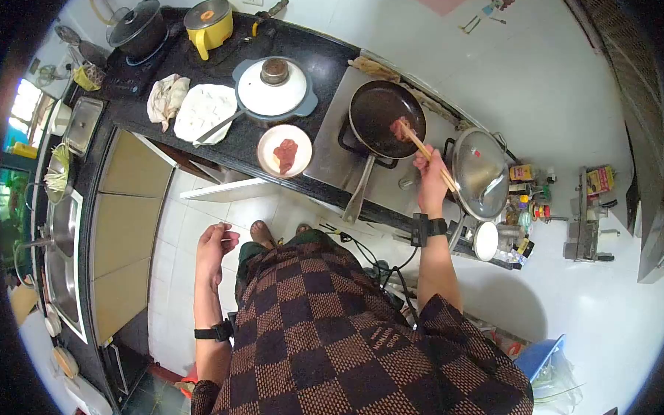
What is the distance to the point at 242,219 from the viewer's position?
133.0 cm

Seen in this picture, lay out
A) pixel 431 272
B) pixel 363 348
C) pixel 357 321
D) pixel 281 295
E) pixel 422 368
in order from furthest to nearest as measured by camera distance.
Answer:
1. pixel 431 272
2. pixel 281 295
3. pixel 357 321
4. pixel 363 348
5. pixel 422 368

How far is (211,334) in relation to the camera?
0.349m

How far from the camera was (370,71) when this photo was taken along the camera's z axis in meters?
0.705

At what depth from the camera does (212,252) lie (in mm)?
405

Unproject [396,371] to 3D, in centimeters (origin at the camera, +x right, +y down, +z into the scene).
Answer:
(6.5, 17.2, 18.6)

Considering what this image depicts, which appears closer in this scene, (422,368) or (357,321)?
(422,368)

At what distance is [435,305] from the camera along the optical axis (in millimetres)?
340

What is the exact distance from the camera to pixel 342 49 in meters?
0.689

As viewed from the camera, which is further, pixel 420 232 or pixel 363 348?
pixel 420 232

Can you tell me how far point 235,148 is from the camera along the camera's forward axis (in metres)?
0.627

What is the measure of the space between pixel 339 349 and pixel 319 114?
0.652 meters

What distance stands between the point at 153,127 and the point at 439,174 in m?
0.908

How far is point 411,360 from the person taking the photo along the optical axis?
196mm

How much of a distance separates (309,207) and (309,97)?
2.897ft

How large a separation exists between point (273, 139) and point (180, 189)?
40.26 inches

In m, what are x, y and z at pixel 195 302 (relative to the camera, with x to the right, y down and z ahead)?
(-0.275, 0.185, 0.363)

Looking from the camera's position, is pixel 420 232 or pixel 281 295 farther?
pixel 420 232

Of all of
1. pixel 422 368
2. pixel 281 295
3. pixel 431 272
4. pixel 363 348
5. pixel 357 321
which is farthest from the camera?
pixel 431 272

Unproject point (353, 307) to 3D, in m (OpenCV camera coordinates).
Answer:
(0.031, 0.149, 0.314)

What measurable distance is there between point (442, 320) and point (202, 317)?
17.13 inches

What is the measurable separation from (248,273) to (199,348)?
8.93 inches

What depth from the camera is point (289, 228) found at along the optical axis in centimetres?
144.2
